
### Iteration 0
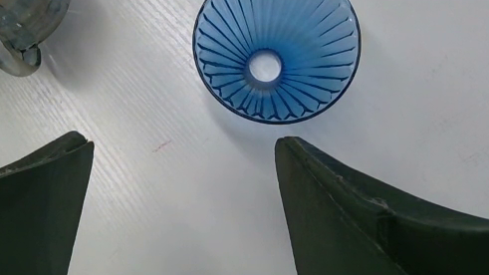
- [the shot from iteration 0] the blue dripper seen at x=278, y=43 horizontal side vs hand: Right

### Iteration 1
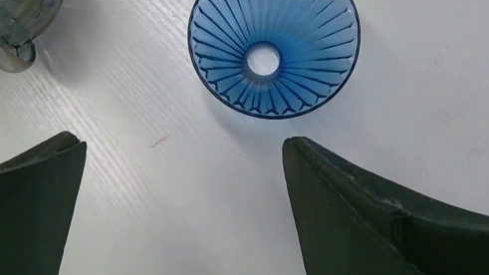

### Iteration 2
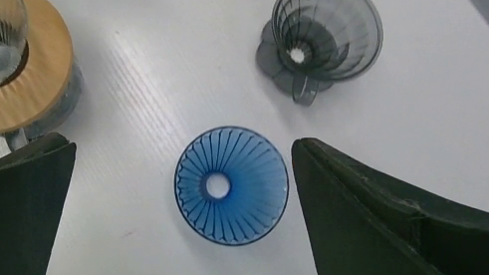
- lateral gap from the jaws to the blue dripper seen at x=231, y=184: Right 45mm
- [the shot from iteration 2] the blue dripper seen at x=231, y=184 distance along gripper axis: 101mm
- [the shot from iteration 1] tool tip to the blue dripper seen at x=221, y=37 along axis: 111mm
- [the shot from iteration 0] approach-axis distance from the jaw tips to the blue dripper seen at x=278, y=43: 129mm
